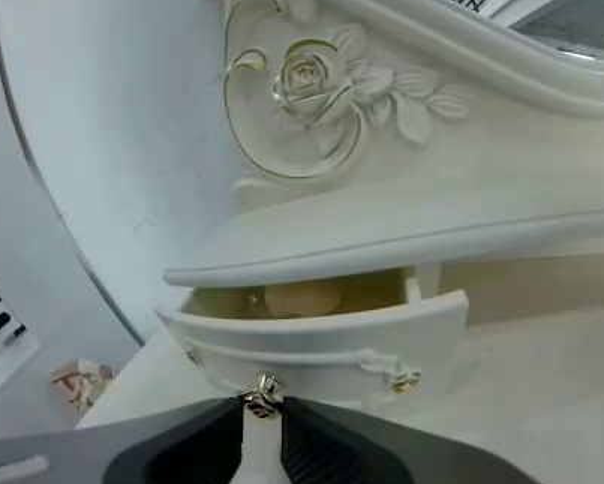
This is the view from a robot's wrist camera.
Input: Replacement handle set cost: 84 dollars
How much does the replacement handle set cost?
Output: The replacement handle set costs 84 dollars.
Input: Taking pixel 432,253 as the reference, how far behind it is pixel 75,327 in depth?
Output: 347mm
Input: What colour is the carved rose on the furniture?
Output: The carved rose is creamy white with gold trim.
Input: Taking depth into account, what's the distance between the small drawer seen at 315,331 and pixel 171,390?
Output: 161mm
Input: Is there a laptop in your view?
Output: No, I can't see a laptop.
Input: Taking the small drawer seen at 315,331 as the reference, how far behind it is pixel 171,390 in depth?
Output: 52mm
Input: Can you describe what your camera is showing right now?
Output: My dark gripper fingers are at the knob of a partly open drawer in an ornate cream-white piece of furniture, with a rounded tan object inside the drawer and a carved rose above it.
